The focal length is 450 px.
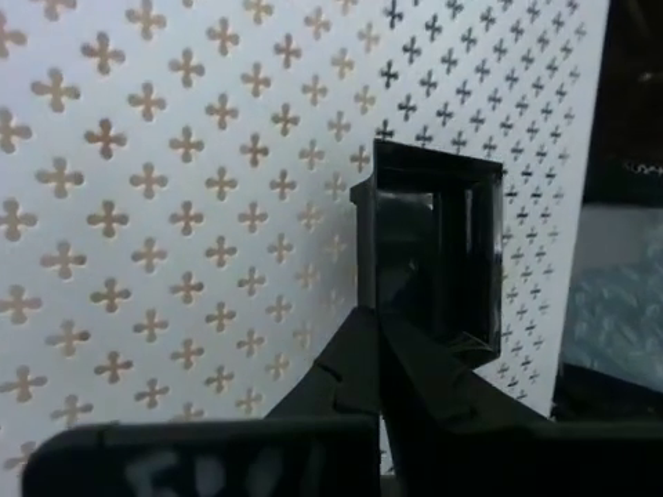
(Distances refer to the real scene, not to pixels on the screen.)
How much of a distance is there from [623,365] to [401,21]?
2306 millimetres

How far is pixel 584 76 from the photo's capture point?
0.178 meters

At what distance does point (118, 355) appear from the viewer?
96mm

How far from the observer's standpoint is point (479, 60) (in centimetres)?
14.3

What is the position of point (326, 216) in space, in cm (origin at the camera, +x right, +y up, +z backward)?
(-0.1, 0.9, -12.0)

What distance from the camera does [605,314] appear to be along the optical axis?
1.971 meters

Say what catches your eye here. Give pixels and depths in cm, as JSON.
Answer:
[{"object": "small dark square plate", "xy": [435, 249], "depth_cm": 14.0}]

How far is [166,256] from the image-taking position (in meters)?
0.099

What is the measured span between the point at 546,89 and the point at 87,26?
15.1 cm

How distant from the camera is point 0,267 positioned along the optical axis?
82 mm

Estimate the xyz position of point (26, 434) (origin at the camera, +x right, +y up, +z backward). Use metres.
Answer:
(-0.061, -0.037, -0.089)

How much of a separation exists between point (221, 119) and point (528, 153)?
0.390ft

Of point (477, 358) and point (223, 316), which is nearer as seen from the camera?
point (223, 316)

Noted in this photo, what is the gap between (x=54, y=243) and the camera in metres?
0.086

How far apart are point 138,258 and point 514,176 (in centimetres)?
13.2

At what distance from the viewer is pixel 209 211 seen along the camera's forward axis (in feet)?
0.335

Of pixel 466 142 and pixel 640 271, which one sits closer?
pixel 466 142

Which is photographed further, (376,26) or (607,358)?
(607,358)
